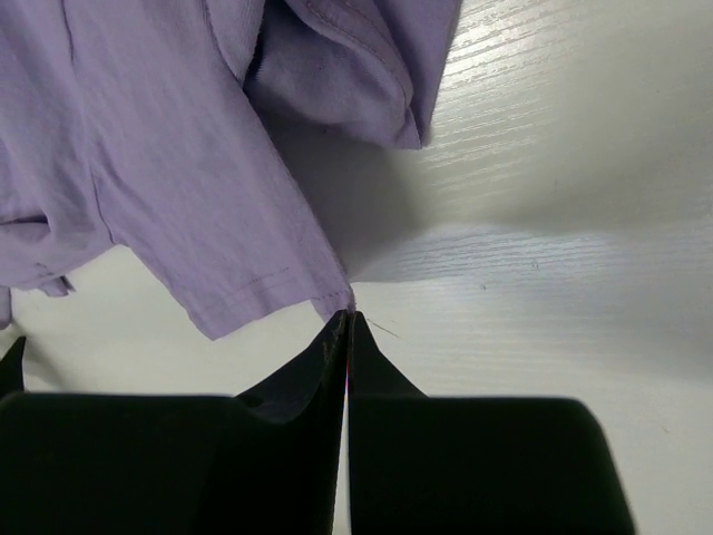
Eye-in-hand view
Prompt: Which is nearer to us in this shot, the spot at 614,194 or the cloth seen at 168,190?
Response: the spot at 614,194

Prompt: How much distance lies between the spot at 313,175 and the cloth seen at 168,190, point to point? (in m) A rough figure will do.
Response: approximately 0.10 m

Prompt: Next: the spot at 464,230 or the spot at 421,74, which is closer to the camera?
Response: the spot at 421,74

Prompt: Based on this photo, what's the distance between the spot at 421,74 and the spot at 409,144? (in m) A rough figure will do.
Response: approximately 0.02 m

